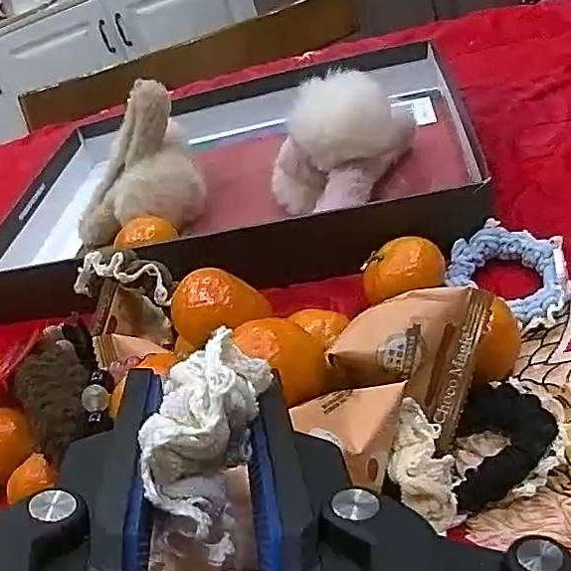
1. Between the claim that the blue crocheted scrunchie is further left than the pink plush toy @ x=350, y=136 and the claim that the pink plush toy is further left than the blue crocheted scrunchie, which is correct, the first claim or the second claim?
the second claim
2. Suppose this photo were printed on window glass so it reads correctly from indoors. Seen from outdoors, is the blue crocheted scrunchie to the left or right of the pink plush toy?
left
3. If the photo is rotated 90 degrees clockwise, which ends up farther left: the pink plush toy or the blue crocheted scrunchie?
the blue crocheted scrunchie
